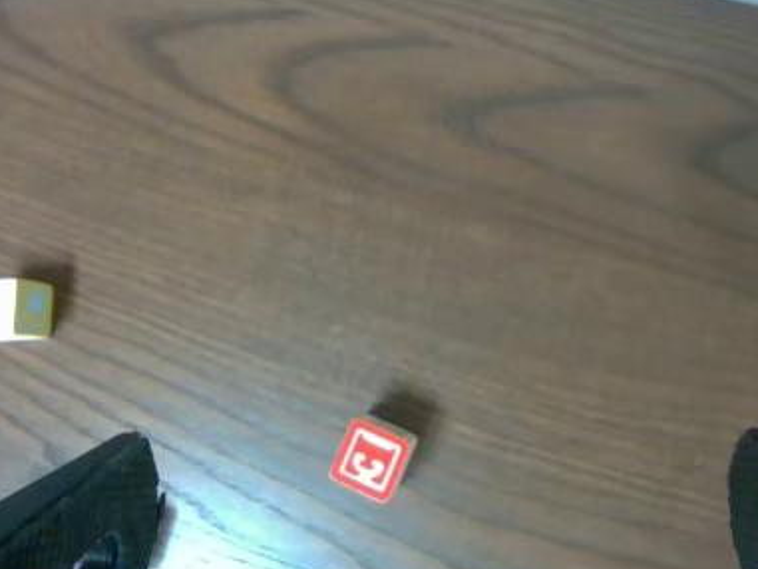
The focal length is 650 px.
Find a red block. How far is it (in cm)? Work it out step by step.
Pixel: (371, 460)
Edge pixels: (355, 493), (387, 426)
Span in the image = sqrt((387 - 355)^2 + (493 - 426)^2) = 74 px
True span ≈ 3.3 cm
Distance from the camera = focal length * true span / span in the image = 650 * 3.3 / 74 = 29.0 cm
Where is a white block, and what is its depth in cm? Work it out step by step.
Pixel: (6, 307)
Edge pixels: (6, 277), (6, 341)
Span in the image = 341 - 277 = 64 px
True span ≈ 3.3 cm
Distance from the camera = focal length * true span / span in the image = 650 * 3.3 / 64 = 33.5 cm
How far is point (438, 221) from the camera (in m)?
0.348
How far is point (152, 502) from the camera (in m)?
0.097
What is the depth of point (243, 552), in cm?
32.4
